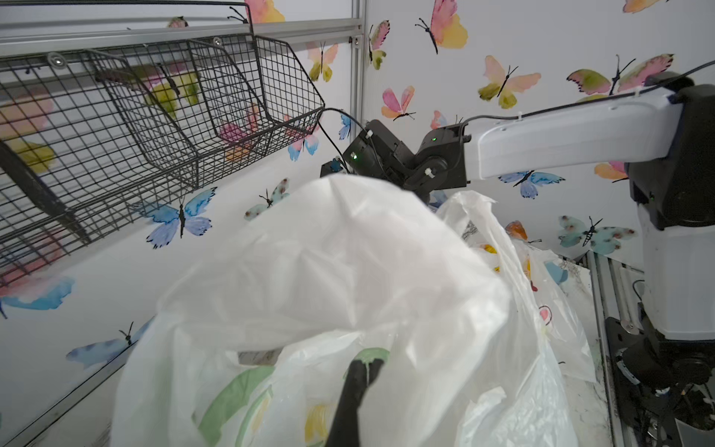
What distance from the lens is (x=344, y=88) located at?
2.367 feet

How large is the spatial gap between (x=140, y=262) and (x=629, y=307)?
3.250ft

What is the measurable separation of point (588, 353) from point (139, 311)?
747mm

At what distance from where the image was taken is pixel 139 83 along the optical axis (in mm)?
328

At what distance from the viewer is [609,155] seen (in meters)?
0.239

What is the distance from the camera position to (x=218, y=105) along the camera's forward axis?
16.52 inches

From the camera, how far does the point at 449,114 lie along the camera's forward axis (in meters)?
0.688

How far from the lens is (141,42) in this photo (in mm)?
301

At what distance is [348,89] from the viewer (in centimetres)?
74.0

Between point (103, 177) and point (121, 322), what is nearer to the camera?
point (103, 177)

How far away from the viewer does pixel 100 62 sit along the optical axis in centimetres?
28.6

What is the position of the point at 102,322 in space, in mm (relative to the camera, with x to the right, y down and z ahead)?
(-410, 140, 396)

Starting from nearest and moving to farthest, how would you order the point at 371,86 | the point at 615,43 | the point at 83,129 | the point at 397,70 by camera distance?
the point at 83,129
the point at 615,43
the point at 397,70
the point at 371,86

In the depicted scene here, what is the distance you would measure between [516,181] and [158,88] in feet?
2.598

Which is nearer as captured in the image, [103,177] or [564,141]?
[564,141]

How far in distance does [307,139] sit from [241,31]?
28.6 cm

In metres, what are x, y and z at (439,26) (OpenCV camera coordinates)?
(0.189, -0.452, 0.600)

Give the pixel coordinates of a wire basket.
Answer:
(154, 115)
